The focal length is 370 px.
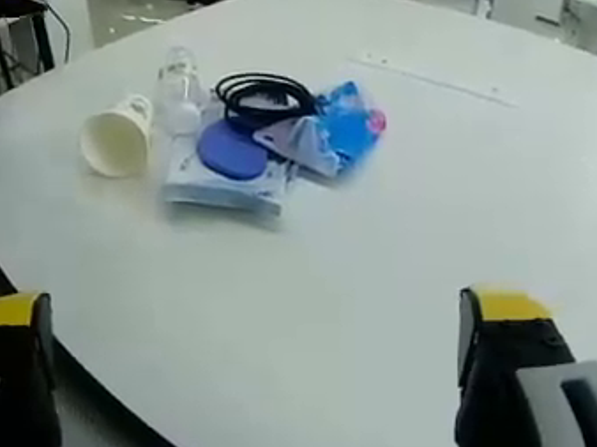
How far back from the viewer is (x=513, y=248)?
0.300 meters

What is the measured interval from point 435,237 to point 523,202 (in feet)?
0.413

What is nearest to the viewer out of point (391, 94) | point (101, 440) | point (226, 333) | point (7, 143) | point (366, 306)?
point (101, 440)

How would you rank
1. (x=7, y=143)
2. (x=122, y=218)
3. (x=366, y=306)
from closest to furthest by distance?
(x=366, y=306), (x=122, y=218), (x=7, y=143)

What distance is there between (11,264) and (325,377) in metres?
0.265

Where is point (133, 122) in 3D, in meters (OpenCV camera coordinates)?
(-0.153, -0.089, 0.311)

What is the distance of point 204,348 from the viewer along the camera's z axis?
0.759 feet

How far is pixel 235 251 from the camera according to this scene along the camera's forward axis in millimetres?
292

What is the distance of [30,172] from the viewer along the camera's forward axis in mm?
333

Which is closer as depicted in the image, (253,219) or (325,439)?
(325,439)

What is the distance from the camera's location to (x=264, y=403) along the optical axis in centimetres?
20.9

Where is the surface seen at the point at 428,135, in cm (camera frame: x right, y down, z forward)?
(15.9, -10.0, 42.3)

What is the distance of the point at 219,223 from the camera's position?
1.021ft

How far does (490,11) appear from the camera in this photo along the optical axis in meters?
2.277

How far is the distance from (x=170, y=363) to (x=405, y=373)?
0.149 m

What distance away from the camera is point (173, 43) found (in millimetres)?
615

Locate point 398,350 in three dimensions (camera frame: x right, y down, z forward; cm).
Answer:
(6.8, 8.8, 23.7)

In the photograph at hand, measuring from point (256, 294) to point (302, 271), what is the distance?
39 millimetres

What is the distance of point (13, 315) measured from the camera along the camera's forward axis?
0.258 feet

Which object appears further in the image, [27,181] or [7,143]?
[7,143]

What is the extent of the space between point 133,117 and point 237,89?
0.157 metres

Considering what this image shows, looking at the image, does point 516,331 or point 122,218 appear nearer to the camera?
point 516,331

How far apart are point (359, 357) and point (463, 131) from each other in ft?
1.080
